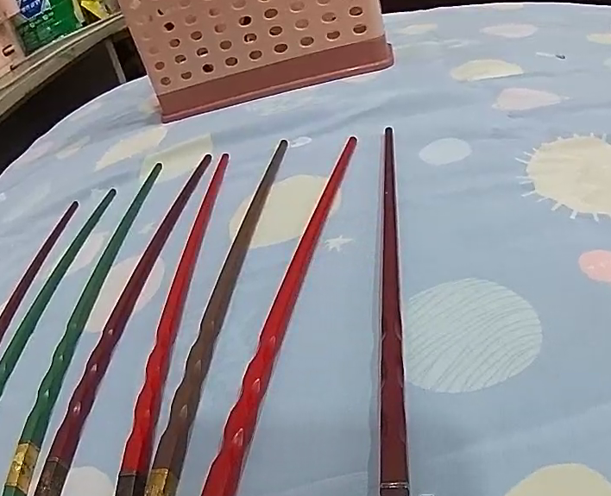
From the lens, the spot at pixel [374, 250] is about 20.2 centimeters away.
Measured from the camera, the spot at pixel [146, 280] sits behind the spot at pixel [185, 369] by 5.3 centimeters.
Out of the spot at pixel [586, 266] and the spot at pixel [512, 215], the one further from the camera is the spot at pixel [512, 215].
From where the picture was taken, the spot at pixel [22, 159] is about 50.8 centimeters away.
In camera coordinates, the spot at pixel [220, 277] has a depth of 21.3 centimeters.
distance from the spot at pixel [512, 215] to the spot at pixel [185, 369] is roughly 13.5 centimeters
